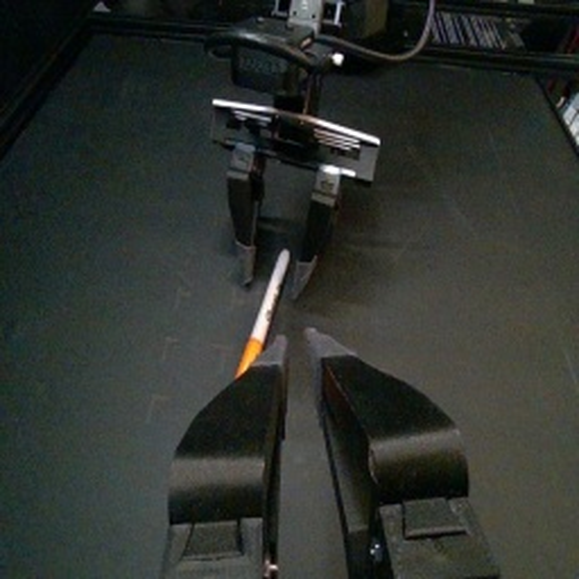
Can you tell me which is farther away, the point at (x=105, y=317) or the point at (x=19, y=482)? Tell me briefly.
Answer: The point at (x=105, y=317) is the more distant one.
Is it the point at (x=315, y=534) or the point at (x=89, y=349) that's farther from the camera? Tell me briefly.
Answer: The farther one is the point at (x=89, y=349).
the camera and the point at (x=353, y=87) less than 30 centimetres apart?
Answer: No.
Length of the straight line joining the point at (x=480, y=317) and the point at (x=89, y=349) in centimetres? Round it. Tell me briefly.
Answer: It comes to 35 centimetres.
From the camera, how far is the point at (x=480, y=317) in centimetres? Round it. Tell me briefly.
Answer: The depth is 33 centimetres.
